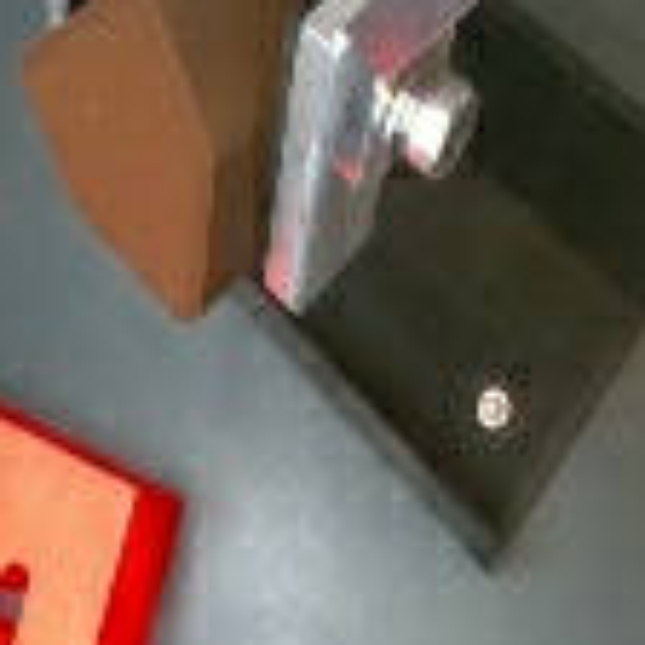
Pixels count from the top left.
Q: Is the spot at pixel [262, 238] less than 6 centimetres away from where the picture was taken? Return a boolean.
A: False
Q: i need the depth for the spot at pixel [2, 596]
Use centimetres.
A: Approximately 32.0 centimetres.
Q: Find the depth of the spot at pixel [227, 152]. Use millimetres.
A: Approximately 119 millimetres.
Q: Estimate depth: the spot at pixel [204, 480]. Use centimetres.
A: Approximately 32.3 centimetres.
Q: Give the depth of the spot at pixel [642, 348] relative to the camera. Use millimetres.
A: Approximately 307 millimetres.
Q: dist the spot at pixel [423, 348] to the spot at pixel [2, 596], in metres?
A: Approximately 0.166 metres.
